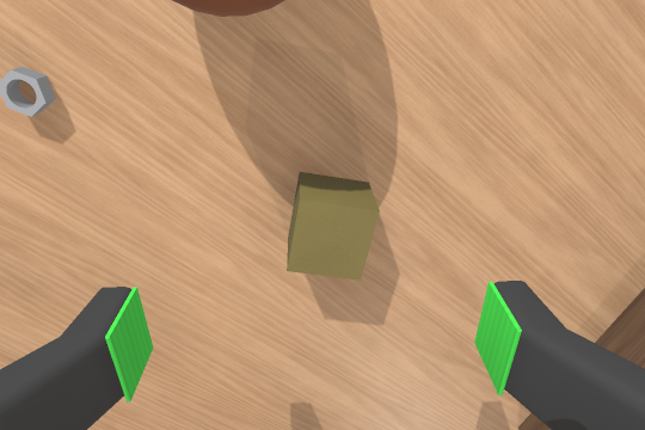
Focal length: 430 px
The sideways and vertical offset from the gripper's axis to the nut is 10 cm left and 4 cm up.
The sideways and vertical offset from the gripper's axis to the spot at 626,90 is 11 cm right and 4 cm up.
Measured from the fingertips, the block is 4 cm away.
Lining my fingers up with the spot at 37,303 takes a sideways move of 12 cm left.
